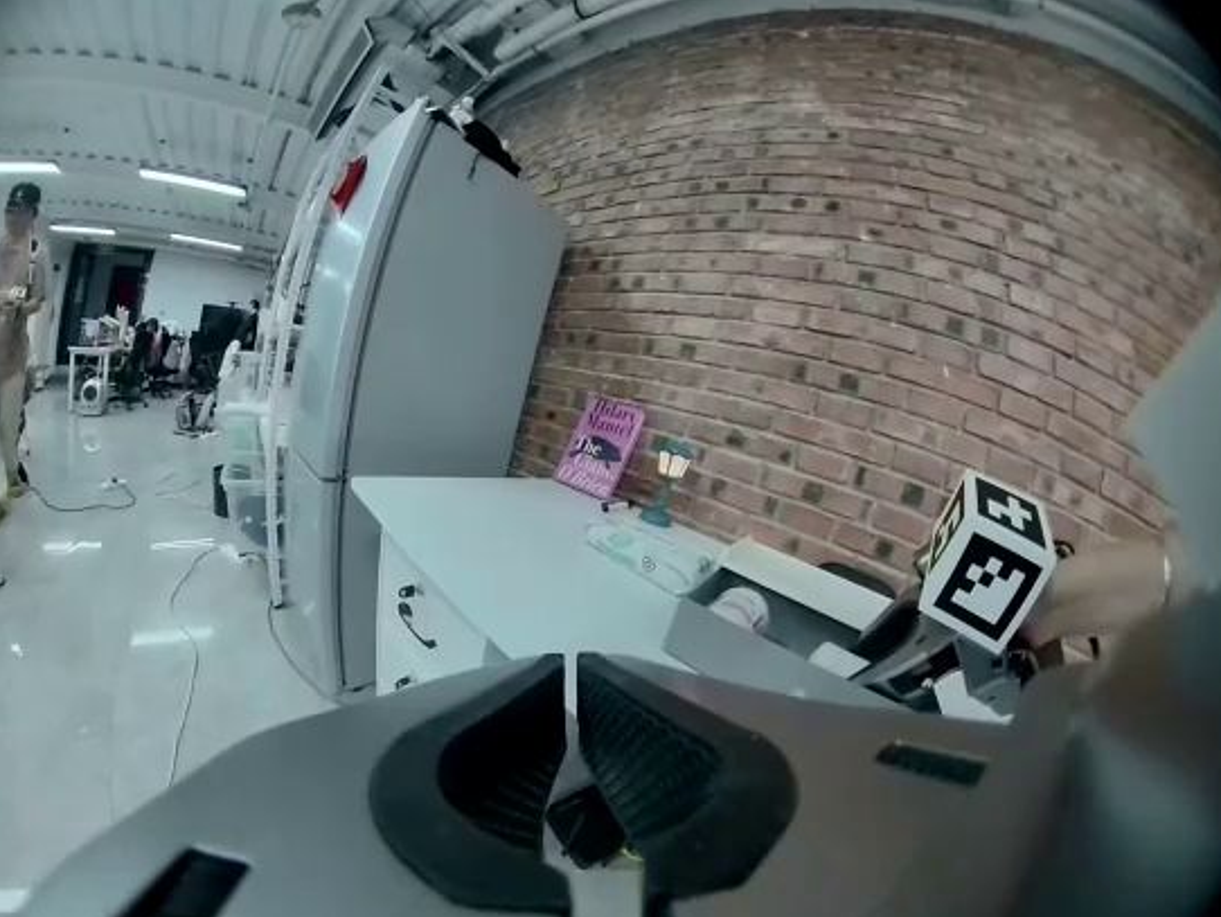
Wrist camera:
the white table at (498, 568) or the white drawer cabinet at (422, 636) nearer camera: the white table
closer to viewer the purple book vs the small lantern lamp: the small lantern lamp
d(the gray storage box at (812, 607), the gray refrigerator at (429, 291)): 33.7 inches
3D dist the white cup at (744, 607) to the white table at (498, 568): 10.1 inches
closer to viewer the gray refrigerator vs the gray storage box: the gray storage box
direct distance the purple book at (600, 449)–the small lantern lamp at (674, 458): 8.2 inches
